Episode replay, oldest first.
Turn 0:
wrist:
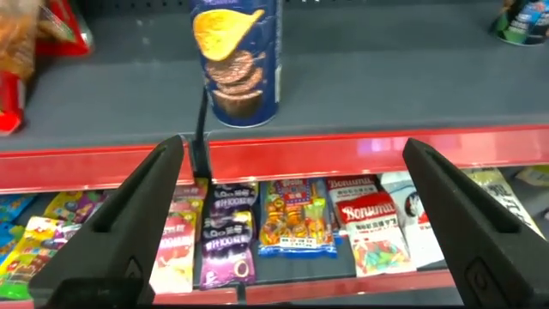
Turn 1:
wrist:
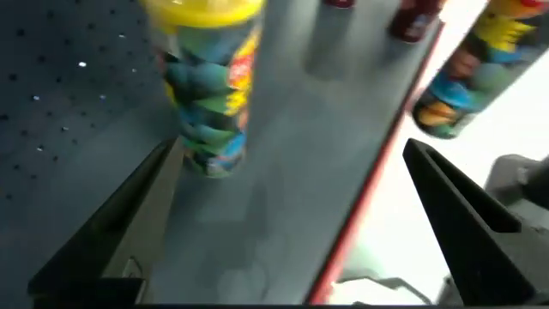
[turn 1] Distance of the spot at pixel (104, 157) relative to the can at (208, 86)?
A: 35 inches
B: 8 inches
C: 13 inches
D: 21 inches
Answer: B
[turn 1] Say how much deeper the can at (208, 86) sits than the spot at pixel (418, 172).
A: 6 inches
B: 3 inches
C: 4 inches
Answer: B
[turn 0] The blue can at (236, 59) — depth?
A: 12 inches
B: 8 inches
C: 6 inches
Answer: B
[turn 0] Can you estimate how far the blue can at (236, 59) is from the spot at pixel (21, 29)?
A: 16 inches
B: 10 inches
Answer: B
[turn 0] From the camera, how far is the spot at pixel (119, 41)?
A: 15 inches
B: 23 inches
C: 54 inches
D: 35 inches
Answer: A
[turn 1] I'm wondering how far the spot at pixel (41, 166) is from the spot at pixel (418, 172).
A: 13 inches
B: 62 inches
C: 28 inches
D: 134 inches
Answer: A
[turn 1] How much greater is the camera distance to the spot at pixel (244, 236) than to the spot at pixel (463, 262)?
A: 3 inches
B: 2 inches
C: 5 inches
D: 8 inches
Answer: D
